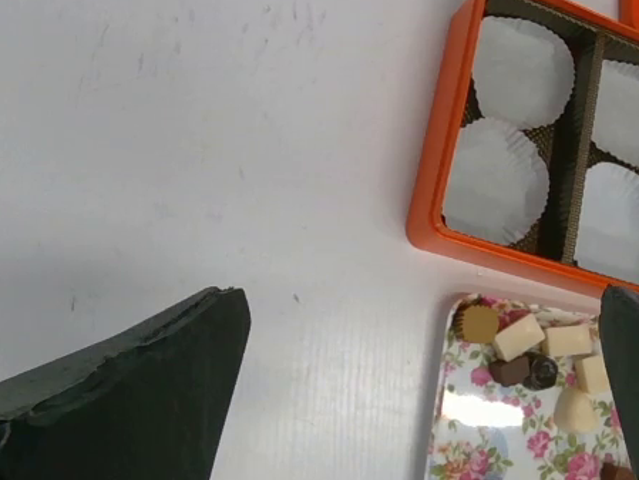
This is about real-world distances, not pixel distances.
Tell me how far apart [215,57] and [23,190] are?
5.78 inches

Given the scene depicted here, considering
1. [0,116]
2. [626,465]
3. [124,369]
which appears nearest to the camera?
[124,369]

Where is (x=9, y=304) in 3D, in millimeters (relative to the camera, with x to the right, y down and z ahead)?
(-178, 37, 396)

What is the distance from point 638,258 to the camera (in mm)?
461

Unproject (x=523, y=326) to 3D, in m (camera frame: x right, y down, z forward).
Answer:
(0.146, 0.063, 0.429)

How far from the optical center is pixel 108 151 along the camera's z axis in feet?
1.374

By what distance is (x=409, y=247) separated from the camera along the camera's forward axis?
44.3cm

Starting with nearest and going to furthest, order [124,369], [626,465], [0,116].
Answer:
[124,369] < [0,116] < [626,465]

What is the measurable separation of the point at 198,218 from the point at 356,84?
5.85 inches

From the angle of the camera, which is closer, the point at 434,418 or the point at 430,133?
the point at 434,418

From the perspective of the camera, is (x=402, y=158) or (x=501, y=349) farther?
(x=402, y=158)

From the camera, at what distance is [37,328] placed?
39.6 centimetres

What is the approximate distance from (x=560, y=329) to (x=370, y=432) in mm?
155

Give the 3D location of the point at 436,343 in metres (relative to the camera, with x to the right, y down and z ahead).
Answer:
(0.084, 0.074, 0.435)

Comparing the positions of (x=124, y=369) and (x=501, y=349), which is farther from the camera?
(x=501, y=349)

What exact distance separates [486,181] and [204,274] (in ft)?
0.690

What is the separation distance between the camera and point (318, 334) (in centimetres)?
42.3

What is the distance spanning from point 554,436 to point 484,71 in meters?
0.278

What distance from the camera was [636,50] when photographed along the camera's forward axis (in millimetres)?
449

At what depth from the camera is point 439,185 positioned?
0.398m

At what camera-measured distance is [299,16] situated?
0.455m

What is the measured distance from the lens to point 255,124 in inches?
17.24

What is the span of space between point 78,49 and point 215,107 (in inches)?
3.59
